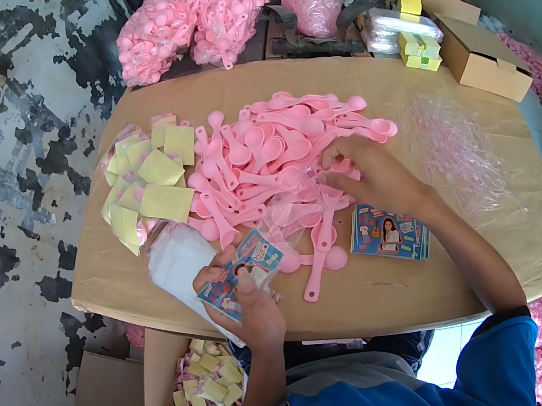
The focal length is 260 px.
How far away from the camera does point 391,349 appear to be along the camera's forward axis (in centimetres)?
51.4

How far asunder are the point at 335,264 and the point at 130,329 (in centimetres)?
117.7

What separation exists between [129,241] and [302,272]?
0.986 feet

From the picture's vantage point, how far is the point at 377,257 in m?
0.34

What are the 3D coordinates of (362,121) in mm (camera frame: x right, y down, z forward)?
(168, -150, 432)

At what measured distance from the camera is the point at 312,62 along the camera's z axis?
0.55 metres

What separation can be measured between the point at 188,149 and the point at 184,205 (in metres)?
0.13

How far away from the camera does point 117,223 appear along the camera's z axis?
1.351 ft

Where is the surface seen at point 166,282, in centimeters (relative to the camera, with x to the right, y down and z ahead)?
(-16.7, 12.6, 37.1)

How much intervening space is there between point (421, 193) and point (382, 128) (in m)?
0.19

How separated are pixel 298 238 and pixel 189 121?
0.34 m

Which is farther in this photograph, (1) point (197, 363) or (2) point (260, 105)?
(1) point (197, 363)

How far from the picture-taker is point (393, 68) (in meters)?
0.51

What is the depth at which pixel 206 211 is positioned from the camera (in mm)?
404

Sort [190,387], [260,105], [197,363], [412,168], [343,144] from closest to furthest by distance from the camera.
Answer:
[343,144] → [412,168] → [260,105] → [190,387] → [197,363]

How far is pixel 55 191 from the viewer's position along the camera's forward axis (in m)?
0.76

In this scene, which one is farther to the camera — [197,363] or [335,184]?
[197,363]

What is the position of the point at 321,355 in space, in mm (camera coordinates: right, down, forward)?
(128, 373, 540)

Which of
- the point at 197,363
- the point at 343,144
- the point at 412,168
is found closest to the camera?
the point at 343,144

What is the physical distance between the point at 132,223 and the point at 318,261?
307 millimetres

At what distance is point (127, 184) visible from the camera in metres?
0.44

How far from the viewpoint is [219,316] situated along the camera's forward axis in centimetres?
24.4
